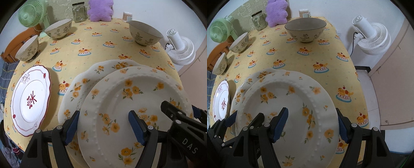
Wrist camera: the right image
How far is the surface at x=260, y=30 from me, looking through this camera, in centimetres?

The camera sees the surface at x=260, y=30 at a depth of 33.5 centimetres.

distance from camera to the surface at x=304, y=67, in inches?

The camera sees the surface at x=304, y=67 at a depth of 7.8 inches.

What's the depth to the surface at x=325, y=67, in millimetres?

Seen from the camera, the surface at x=325, y=67 lies at a depth of 197 millimetres.

